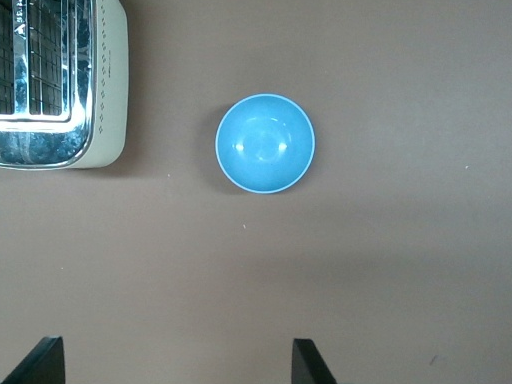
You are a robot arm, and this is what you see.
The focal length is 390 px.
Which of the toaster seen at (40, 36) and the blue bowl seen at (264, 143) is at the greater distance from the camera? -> The blue bowl
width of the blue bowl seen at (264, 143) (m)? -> 0.137 meters
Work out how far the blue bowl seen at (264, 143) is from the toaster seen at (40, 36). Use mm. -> 321 millimeters
